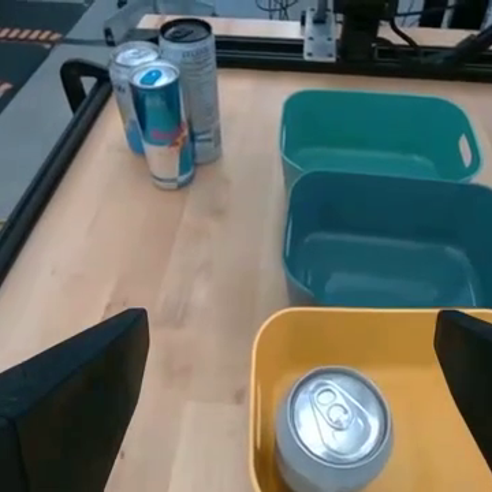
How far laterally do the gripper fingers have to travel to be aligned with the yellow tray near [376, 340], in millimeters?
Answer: Right by 82 millimeters.
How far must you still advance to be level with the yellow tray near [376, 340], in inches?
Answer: 8.3 inches.
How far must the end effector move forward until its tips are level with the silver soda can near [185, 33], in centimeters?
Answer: 40.0 centimeters.
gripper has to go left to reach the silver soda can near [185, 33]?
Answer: Yes.
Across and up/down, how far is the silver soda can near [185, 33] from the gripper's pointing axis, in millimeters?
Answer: Left by 89 millimeters, up by 110 millimeters.
